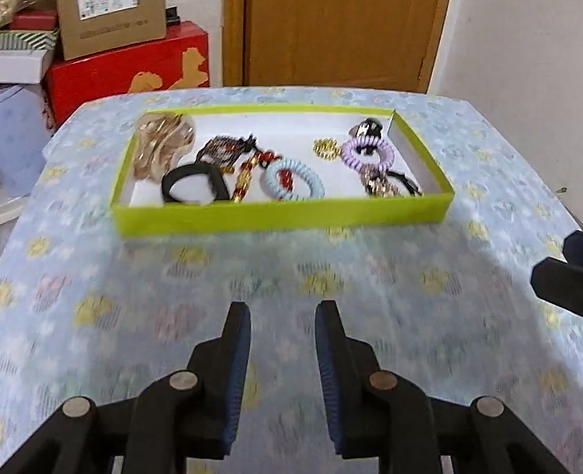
Question: What's the camera depth reading for point (x=411, y=30) (inches)?
Answer: about 45.5 in

Question: Depth check: which is nearer the camera, point (x=312, y=247) or point (x=17, y=208)?
Answer: point (x=312, y=247)

Question: At what distance from the camera does point (x=169, y=120) appear (inches)?
Answer: about 12.0 in

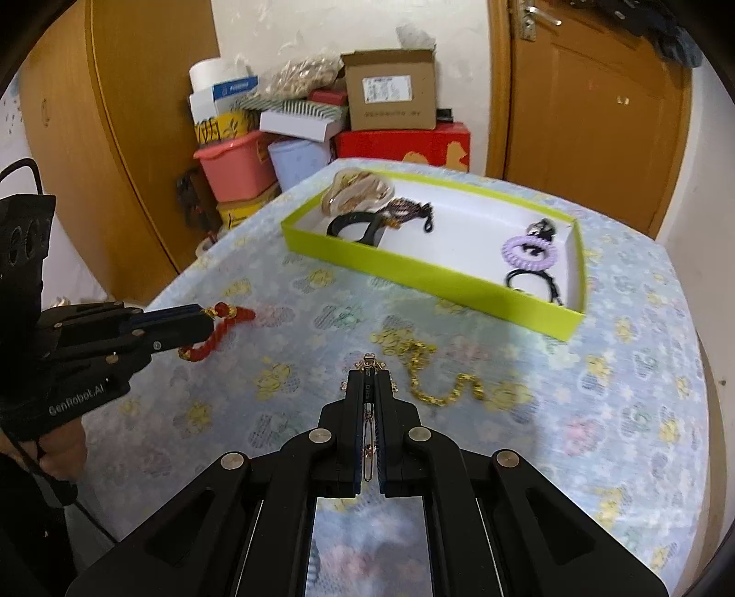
Question: What's the camera depth reading for point (x=374, y=383) (inches)?
Answer: about 4.4 in

Question: Depth check: which is nearer the camera, point (x=548, y=245) or point (x=491, y=94)?
Answer: point (x=548, y=245)

Question: At what distance from the camera does point (x=389, y=256) appear (inches)?
Answer: about 8.5 in

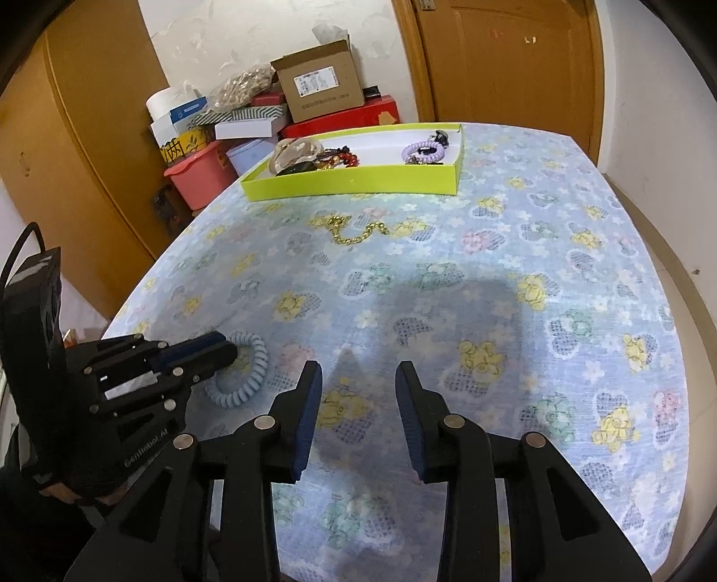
Question: What's the camera depth reading for point (x=442, y=139) (inches)?
Answer: about 12.2 in

Question: Depth check: which is nearer the camera, point (x=497, y=351) or point (x=217, y=356)?
Answer: point (x=497, y=351)

Question: At what distance from the camera does point (x=468, y=497) appear (inches)?
Answer: about 1.9 in

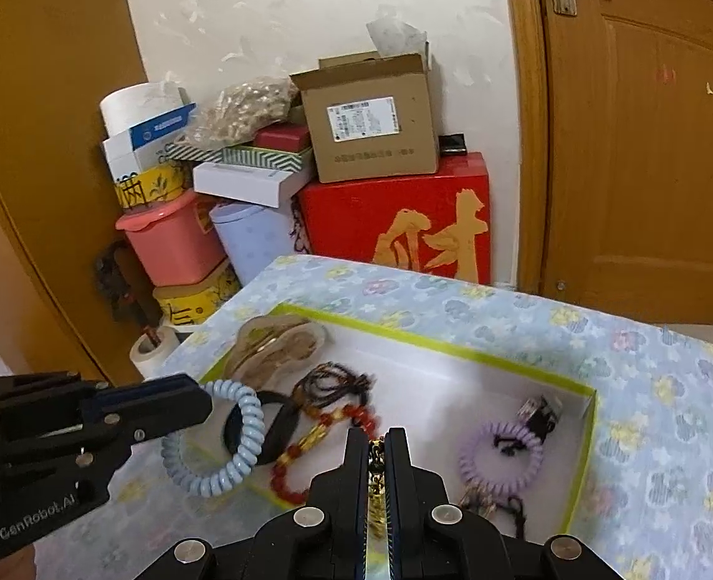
Question: What's the camera depth reading for point (x=203, y=371) (inches)?
Answer: about 13.8 in

Question: Depth check: which is nearer the camera, point (x=656, y=542) or point (x=646, y=201)?
Answer: point (x=656, y=542)

Question: At what distance from the camera does point (x=103, y=537) appear (inches)?
Answer: about 8.2 in

